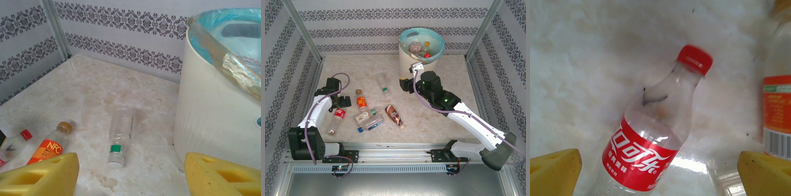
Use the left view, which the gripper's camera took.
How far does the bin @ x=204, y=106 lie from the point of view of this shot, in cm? around 23 centimeters
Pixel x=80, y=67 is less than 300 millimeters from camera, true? nope
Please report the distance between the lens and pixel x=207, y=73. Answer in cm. around 20 centimeters
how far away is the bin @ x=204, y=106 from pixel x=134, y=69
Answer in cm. around 50 centimeters
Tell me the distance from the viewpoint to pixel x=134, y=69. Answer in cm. around 71 centimeters
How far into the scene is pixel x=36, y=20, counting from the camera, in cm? around 67 centimeters
